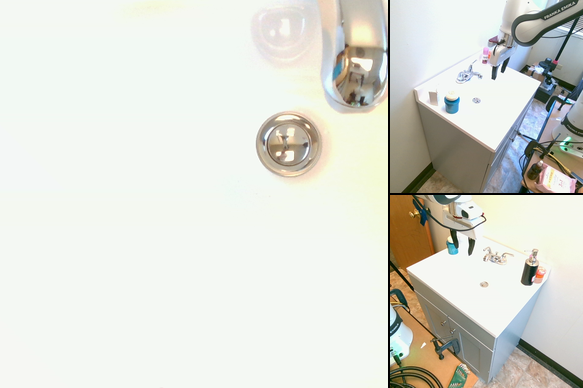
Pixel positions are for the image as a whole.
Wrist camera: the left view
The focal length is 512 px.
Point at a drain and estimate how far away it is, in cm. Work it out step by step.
Position in the image: (291, 143)
Endpoints: (265, 122), (311, 168)
Span in pixels = sqrt((311 - 265)^2 + (168 - 122)^2) = 65 px
Real span ≈ 6.4 cm
Distance from the camera = focal length * real span / span in pixels = 512 * 6.4 / 65 = 50.4 cm
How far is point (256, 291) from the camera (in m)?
0.50
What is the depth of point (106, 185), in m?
0.52
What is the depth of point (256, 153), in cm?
51.1
